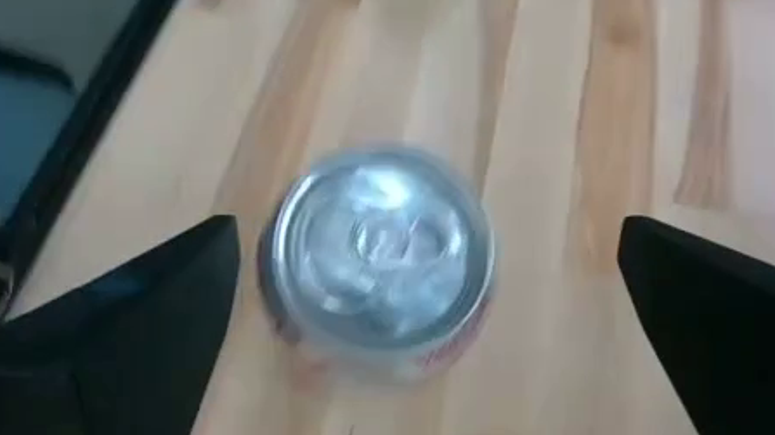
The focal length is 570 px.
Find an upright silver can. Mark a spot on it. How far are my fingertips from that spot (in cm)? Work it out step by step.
Where the fingertips would meet: at (444, 246), depth ~ 10.9 cm
Upright silver can: at (380, 259), depth ~ 13.8 cm
Ahead = object depth - fingertip depth = 13.8 - 10.9 = 2.9 cm
Right of the fingertips ~ -1.3 cm
Down from the fingertips ~ 0.8 cm
Distance = sqrt(ahead**2 + right**2 + down**2) = sqrt(2.9**2 + (-1.3)**2 + 0.8**2) = 3.3 cm
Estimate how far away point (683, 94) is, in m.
0.320
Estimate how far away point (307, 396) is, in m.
0.231
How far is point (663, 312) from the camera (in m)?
0.095
